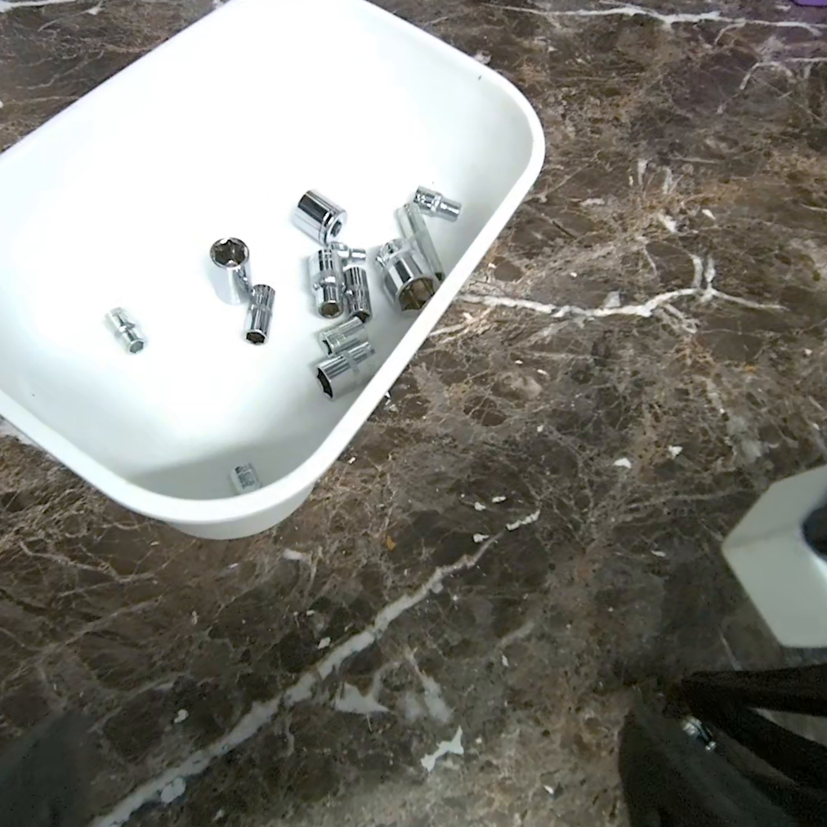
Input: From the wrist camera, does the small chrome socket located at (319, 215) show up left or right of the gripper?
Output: In this image, the small chrome socket located at (319, 215) sits on the gripper's left.
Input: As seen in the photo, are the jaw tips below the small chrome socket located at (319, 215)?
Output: Yes.
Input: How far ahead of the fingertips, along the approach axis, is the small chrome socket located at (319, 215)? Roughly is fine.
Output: Moving straight along its axis, the tool tip reaches the level of the small chrome socket located at (319, 215) after 9 inches.
